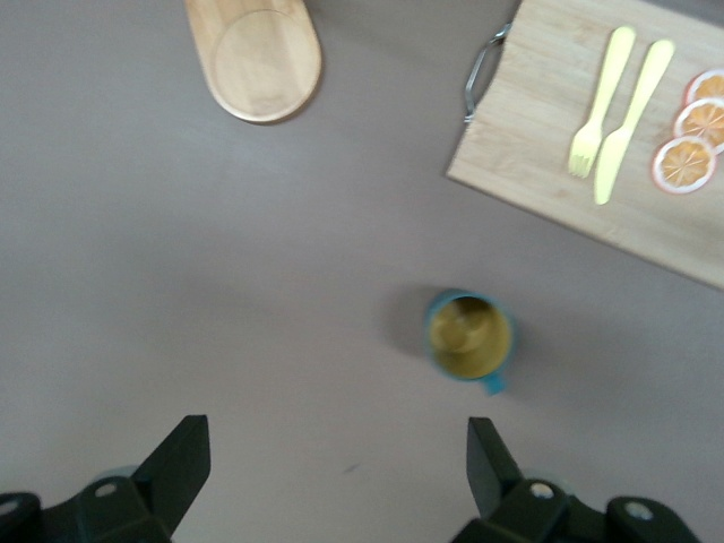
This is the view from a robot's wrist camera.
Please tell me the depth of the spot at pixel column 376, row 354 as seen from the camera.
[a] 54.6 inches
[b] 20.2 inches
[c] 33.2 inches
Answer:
b
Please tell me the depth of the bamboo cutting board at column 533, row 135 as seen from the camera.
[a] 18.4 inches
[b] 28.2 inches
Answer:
a
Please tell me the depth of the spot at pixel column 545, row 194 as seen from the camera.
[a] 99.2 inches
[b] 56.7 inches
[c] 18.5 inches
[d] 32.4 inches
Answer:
c
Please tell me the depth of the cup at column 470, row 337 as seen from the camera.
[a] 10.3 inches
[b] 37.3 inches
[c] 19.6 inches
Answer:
c
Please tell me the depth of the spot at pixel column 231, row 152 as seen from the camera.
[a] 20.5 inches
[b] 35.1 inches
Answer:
a
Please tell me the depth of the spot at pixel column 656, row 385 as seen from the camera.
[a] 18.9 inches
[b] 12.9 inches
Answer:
a
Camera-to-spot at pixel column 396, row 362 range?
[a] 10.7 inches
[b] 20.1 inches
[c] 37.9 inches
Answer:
b
